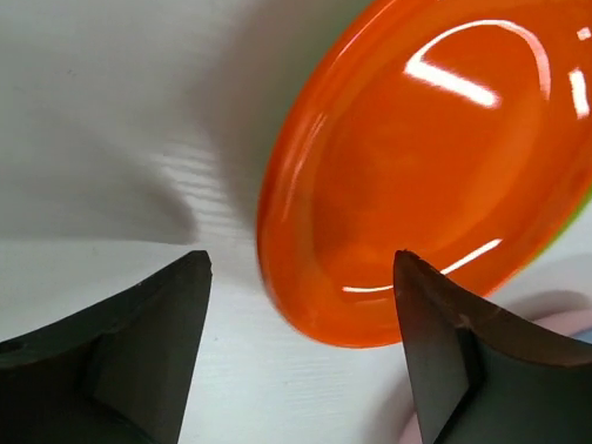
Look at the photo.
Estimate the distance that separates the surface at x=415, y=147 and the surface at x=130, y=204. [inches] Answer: 3.8 in
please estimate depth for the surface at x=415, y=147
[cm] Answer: 16.0 cm
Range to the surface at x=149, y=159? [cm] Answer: 13.4 cm
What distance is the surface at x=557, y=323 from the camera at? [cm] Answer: 26.0 cm
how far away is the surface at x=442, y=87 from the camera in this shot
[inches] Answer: 5.9 in
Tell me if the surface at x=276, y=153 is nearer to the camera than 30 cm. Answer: yes
